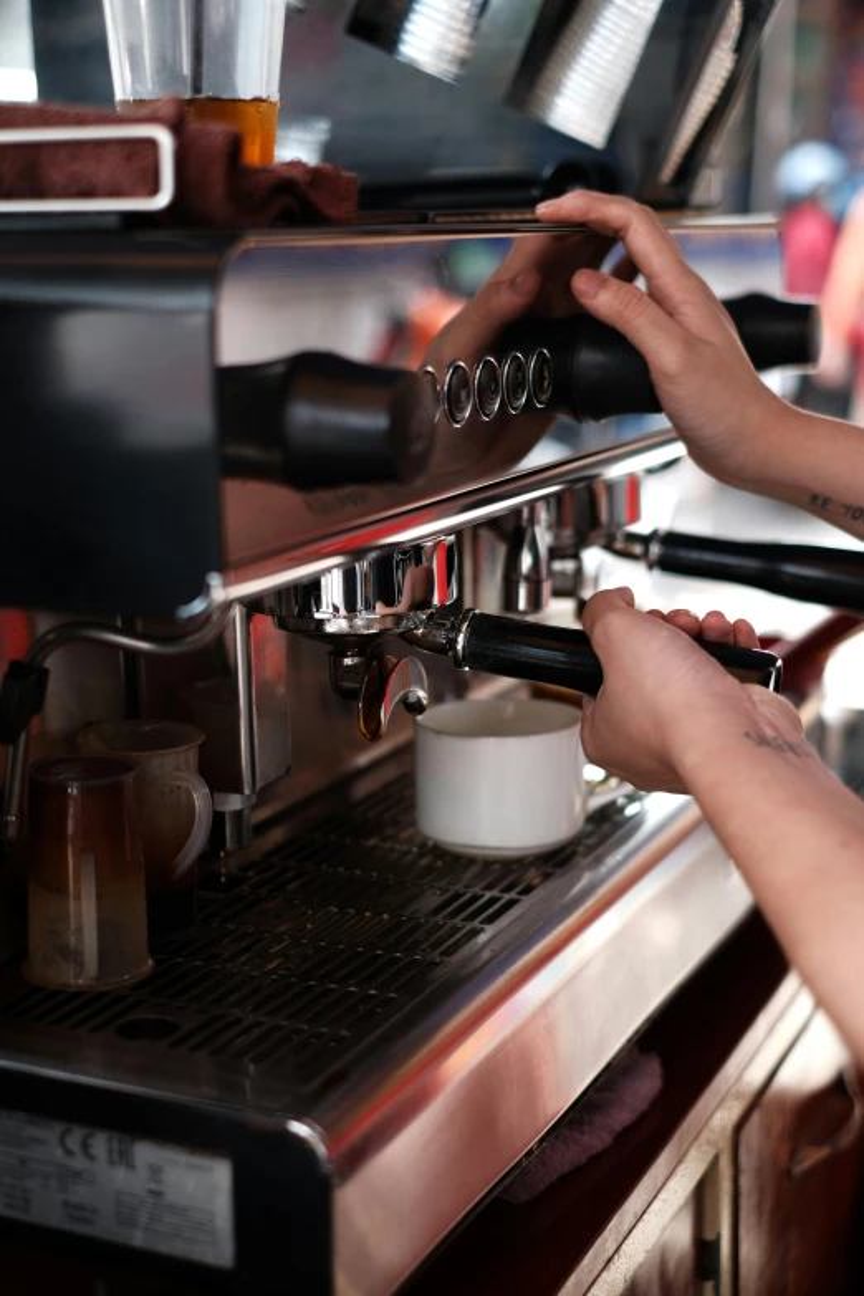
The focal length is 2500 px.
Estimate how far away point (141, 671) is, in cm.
118.6
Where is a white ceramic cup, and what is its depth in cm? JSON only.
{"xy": [500, 777], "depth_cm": 122.0}
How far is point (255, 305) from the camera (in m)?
0.854
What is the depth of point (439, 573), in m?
1.074
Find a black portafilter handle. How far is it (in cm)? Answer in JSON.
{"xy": [575, 656], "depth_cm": 104.0}
